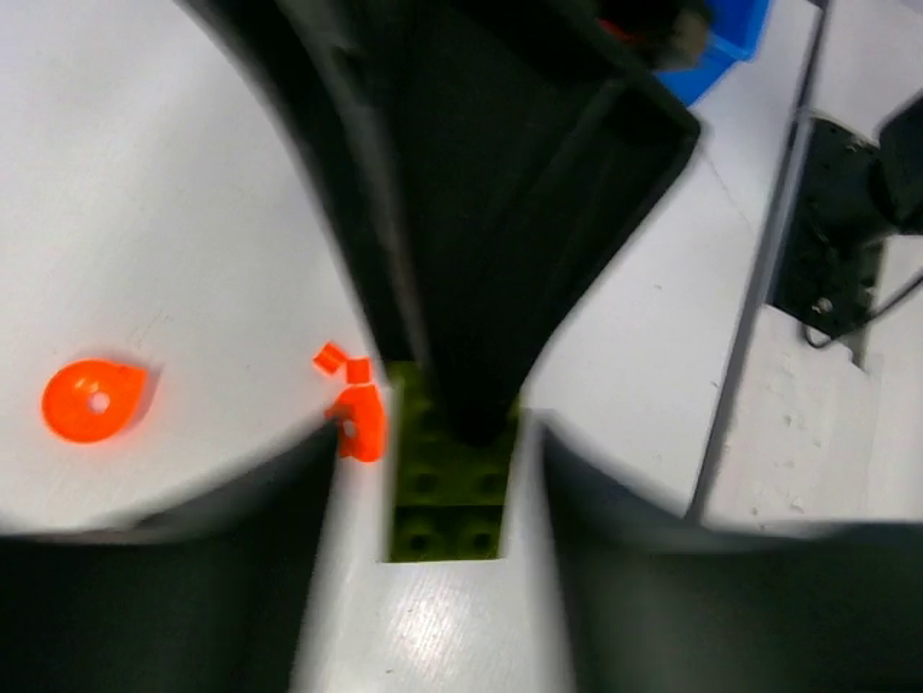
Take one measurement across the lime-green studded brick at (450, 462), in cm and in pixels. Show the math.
Physical size ≈ 2.7 cm
Edge pixels: (395, 462), (509, 462)
Size in the image = 509 - 395 = 114 px
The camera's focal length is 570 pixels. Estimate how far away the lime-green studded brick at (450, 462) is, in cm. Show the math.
Depth = focal length · physical size / size in the image = 570 · 2.7 / 114 = 13.5 cm
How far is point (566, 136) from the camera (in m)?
0.102
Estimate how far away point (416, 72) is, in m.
0.091
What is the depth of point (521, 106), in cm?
10.1
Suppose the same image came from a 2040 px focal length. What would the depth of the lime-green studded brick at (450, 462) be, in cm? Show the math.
Depth = focal length · physical size / size in the image = 2040 · 2.7 / 114 = 48.3 cm
